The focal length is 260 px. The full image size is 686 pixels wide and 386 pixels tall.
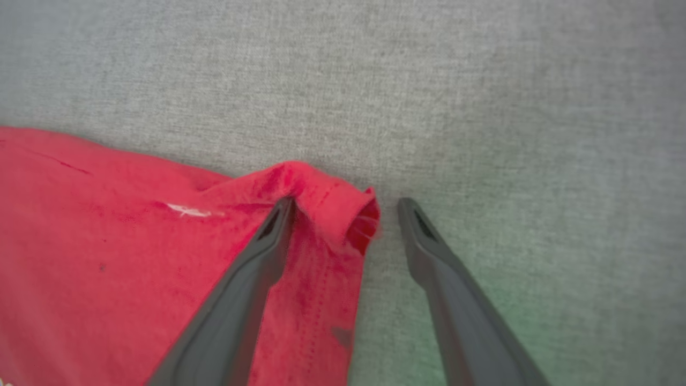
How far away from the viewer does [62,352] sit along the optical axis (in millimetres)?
110

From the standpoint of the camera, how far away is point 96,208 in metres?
0.116

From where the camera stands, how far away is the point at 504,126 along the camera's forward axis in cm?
9.1

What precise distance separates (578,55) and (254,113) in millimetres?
123

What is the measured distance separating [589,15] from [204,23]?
159 mm

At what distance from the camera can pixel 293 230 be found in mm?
98

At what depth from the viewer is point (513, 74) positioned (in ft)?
0.301

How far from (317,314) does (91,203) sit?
115 millimetres

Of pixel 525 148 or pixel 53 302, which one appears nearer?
pixel 525 148

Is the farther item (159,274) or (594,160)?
(159,274)

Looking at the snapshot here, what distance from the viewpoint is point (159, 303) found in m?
0.105

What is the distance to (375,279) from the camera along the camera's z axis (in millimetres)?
94

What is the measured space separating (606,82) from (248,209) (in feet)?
0.447

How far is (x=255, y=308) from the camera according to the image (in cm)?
6.8

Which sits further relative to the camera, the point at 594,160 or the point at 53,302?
the point at 53,302

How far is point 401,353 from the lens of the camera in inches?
3.57

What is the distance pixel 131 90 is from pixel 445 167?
14.9 cm

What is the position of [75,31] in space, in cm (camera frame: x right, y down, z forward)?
(-15.4, -9.1, 14.2)

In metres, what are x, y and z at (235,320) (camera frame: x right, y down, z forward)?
(-0.025, 0.031, 0.061)

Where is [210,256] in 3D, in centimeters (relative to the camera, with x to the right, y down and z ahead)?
(-5.2, 2.7, 10.3)
